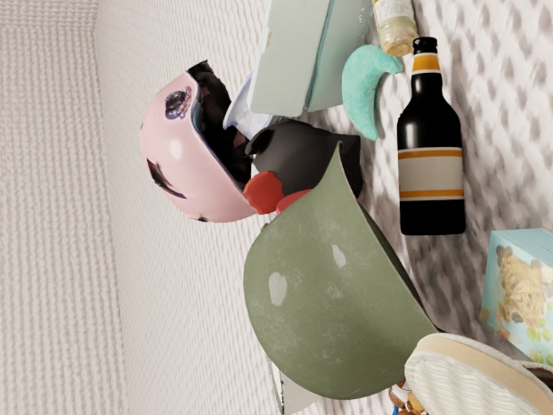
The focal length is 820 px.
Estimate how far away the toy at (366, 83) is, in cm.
90.9
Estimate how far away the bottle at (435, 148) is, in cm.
75.2
